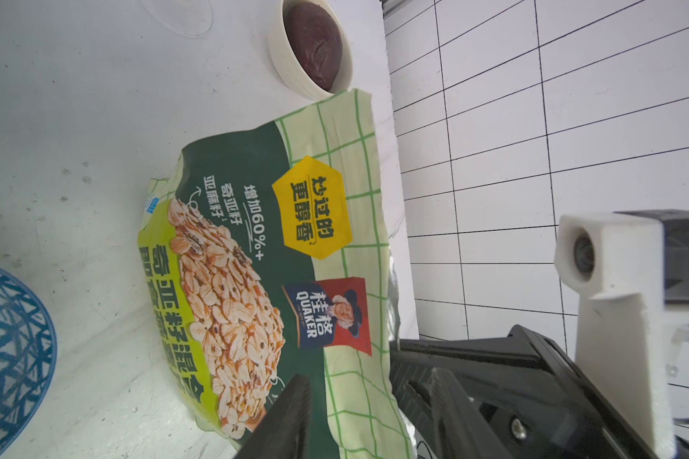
### Hey, is the oat pouch at column 265, row 252 within 7in of your fingertips right now?
yes

### Tell me the distance from the camera to the bowl at column 297, row 80. [inches] Just the number.
11.5

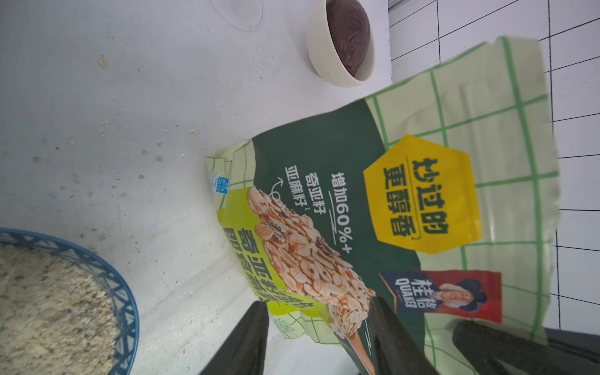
### Hey, is the oat pouch at column 394, row 198 within 1in of your fingertips right now?
no

### Tell me the distance from the camera to the bowl at column 67, row 250. [inches] Just the number.
4.0

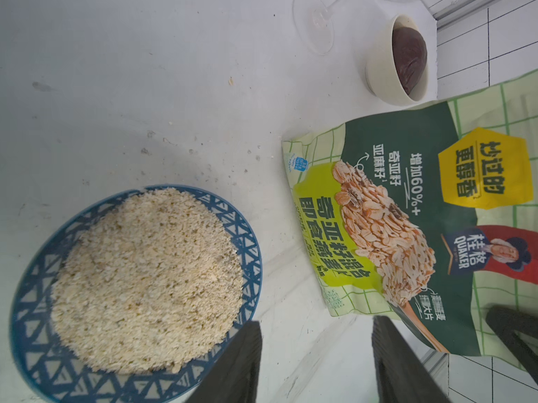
### Hey, is the oat pouch at column 441, row 195 within 10in of your fingertips right now?
yes

### Tell me the distance from the camera to the bowl at column 60, row 379. [inches] Just the number.
4.3

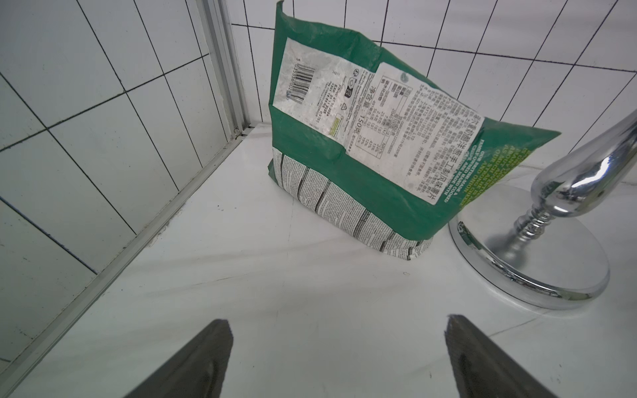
### Hey, is the dark green bag at column 386, row 156 within 3in of your fingertips right now?
no

